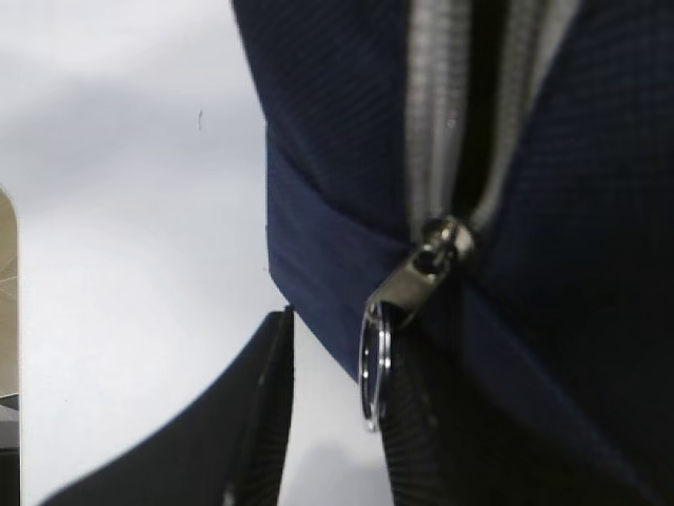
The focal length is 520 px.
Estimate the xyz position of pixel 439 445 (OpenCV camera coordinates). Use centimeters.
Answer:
(1.3, 2.8, 6.8)

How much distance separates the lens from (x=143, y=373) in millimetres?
190

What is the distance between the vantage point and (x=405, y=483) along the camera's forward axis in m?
0.090

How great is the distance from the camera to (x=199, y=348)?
195 millimetres

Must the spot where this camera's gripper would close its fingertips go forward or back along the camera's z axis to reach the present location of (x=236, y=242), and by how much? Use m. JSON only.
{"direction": "forward", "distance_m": 0.099}

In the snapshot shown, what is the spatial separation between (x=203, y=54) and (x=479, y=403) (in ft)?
0.809

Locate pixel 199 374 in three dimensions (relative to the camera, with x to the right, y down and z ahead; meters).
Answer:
(-0.051, 0.052, 0.190)

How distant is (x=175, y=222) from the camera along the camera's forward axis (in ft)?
0.734

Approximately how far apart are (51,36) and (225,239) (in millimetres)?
160

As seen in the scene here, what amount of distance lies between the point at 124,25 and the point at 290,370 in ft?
0.810

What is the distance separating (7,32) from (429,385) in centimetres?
30.3

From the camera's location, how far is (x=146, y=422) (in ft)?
0.593

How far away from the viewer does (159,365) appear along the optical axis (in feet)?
0.628

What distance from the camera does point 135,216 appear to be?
0.735 ft

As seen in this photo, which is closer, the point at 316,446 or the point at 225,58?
the point at 316,446

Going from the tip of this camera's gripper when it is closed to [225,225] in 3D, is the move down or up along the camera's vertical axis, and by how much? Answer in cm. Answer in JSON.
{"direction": "up", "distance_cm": 2.9}

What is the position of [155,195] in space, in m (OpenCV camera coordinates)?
(-0.082, -0.017, 0.230)

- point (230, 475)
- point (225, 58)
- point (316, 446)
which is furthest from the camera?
point (225, 58)

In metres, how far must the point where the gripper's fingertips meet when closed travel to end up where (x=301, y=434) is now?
0.075

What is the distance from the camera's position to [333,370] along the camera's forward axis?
19.3 cm

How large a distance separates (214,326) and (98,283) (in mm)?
51

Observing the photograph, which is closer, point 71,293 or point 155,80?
point 71,293

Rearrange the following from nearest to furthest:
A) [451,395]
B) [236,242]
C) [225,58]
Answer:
[451,395], [236,242], [225,58]

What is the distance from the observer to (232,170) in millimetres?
240

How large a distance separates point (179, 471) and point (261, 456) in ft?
0.063

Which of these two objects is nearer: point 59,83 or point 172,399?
point 172,399

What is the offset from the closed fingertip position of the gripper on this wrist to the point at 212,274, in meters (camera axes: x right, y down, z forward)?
(-0.051, -0.009, 0.091)
